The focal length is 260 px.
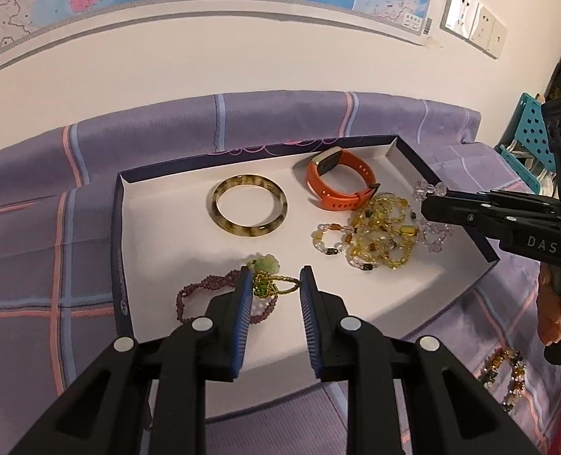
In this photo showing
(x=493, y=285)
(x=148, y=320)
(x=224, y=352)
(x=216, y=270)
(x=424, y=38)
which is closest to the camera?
(x=224, y=352)

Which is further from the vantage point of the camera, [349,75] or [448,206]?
[349,75]

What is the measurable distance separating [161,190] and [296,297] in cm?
13.9

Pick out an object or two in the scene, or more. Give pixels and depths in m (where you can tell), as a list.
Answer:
- tray (409, 155): 0.267 m
- cloth (17, 231)
- purple bracelet (204, 289)

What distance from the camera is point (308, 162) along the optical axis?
24.9cm

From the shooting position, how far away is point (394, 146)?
283mm

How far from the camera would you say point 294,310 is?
0.169 m

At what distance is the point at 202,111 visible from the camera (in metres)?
0.243

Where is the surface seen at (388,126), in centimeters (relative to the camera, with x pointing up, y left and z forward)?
(15.0, -16.5, 35.1)

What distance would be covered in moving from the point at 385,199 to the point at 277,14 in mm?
221

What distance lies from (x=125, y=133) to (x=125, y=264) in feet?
0.481

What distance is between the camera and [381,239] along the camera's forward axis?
21.1cm

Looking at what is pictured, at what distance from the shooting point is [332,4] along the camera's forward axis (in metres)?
0.203

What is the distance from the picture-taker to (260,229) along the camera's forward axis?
0.195 meters

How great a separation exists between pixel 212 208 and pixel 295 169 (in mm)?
91

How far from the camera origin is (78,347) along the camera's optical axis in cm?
12.2

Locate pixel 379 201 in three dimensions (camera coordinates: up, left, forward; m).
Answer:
(0.024, -0.095, 0.238)

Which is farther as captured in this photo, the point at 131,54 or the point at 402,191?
the point at 402,191
